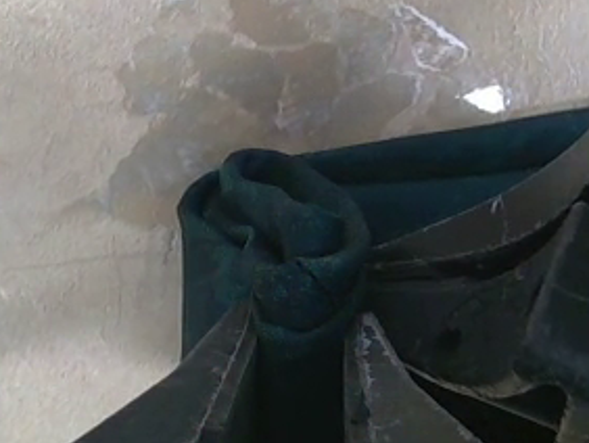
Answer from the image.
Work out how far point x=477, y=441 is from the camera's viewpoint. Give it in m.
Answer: 0.086
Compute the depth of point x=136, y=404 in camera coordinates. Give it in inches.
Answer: 3.9
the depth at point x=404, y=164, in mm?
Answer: 196
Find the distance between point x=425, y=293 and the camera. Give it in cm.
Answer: 14.6
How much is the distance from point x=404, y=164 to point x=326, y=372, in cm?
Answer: 7.8
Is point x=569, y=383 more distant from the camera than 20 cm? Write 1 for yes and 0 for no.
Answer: 0
